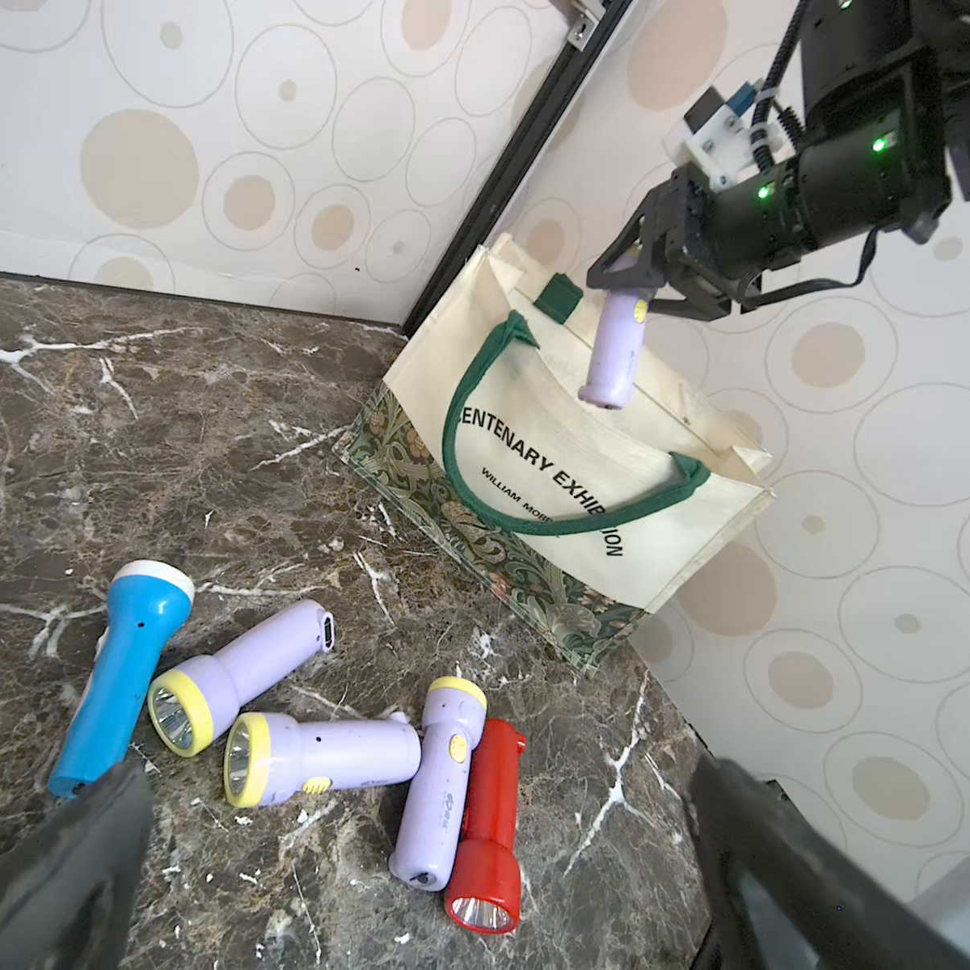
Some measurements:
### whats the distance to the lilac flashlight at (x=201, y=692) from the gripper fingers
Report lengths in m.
0.24 m away.

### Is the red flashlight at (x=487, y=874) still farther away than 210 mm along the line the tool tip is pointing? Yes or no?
no

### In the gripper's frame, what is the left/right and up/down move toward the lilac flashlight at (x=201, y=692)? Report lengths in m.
The gripper should go 0.12 m left and 0.14 m down.

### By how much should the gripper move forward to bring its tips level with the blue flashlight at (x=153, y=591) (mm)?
Roughly 195 mm ahead of the tips.

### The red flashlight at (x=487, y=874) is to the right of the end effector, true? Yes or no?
yes

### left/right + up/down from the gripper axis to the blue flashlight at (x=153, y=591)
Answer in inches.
The alignment correction needed for the blue flashlight at (x=153, y=591) in the gripper's own frame is 6 in left and 4 in down.

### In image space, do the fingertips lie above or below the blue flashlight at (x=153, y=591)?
The fingertips appear below the blue flashlight at (x=153, y=591) in the 2D image.

